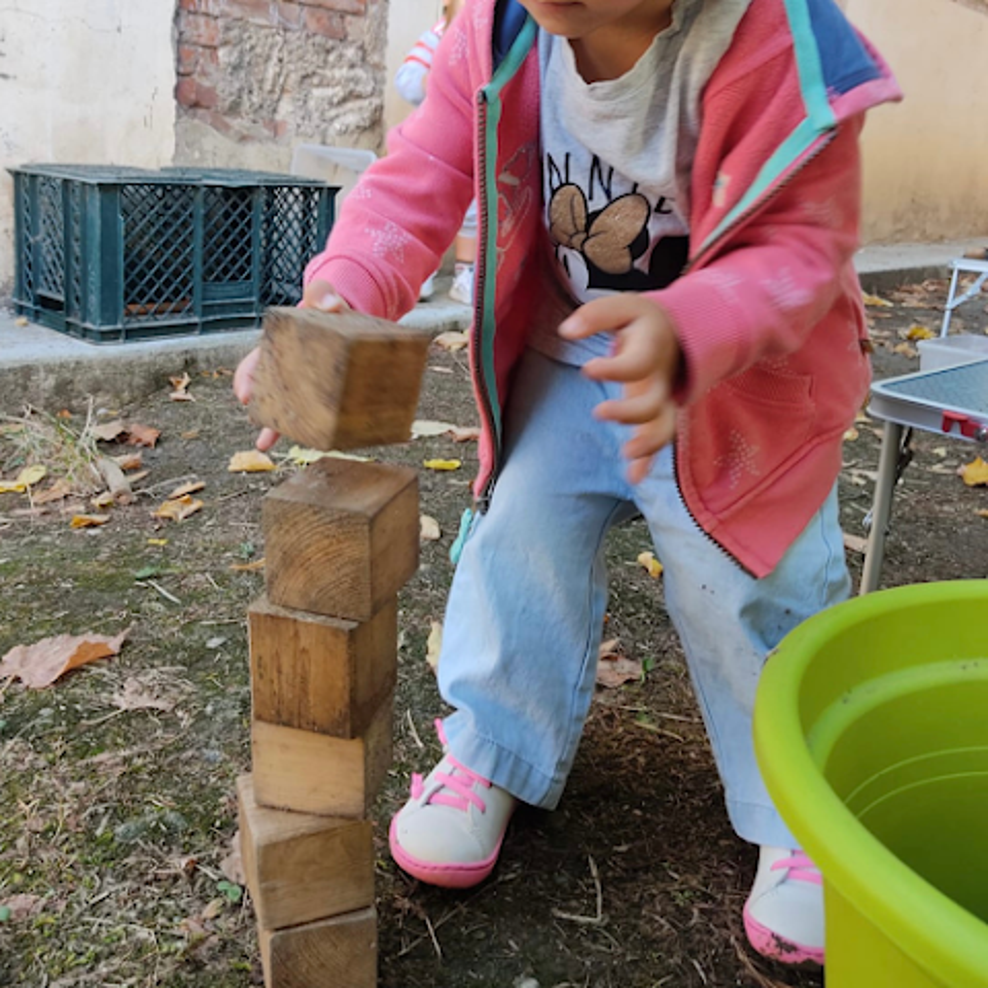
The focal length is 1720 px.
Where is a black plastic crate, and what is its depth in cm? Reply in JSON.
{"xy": [159, 248], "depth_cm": 271.7}
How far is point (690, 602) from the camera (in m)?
1.40
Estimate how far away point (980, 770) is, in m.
1.21
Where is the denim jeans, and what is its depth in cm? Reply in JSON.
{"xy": [567, 602], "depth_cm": 144.9}
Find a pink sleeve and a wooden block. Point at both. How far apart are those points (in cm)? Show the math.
Pink sleeve: pixel (408, 196), depth ≈ 138.7 cm
Wooden block: pixel (338, 377), depth ≈ 109.8 cm
Offset in the image plane ≈ 16.8 cm
Depth offset = 138.7 - 109.8 = 28.9 cm
Distance = sqrt(offset in the image plane^2 + depth offset^2) = sqrt(16.8^2 + 28.9^2) = 33.4 cm
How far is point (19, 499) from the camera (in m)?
2.15
